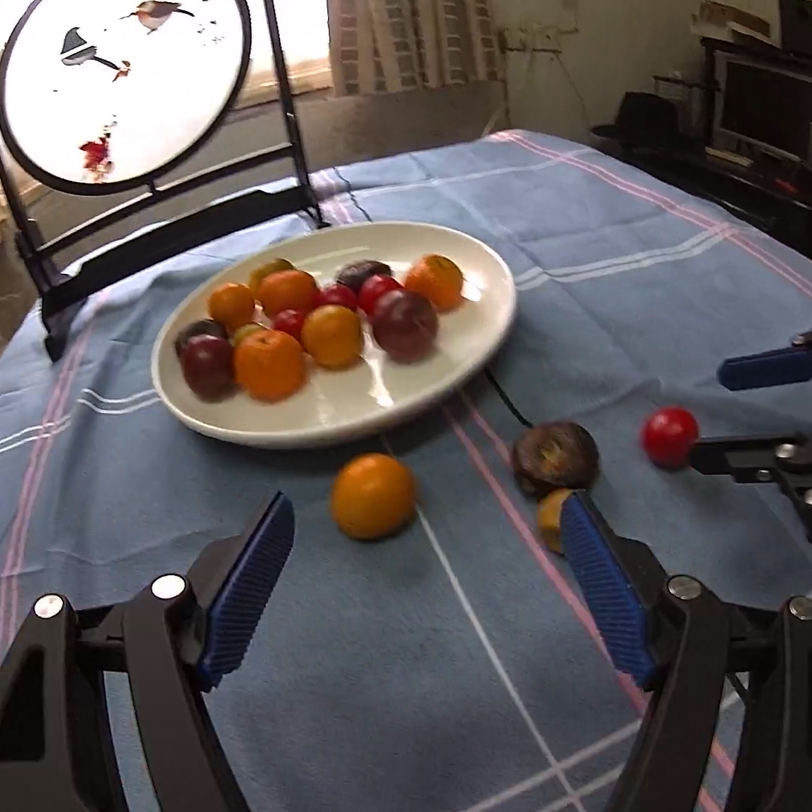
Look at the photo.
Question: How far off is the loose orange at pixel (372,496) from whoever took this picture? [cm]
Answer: Maybe 18.2 cm.

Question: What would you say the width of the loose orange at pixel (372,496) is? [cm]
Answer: Somewhere near 3.7 cm.

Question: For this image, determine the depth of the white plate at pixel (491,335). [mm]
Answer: Estimated at 250 mm.

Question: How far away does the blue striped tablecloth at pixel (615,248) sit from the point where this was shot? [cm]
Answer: The depth is 38.0 cm.

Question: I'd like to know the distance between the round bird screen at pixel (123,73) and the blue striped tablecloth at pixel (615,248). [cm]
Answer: Around 53.3 cm, point to point.

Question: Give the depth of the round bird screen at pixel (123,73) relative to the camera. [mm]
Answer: Close to 297 mm.

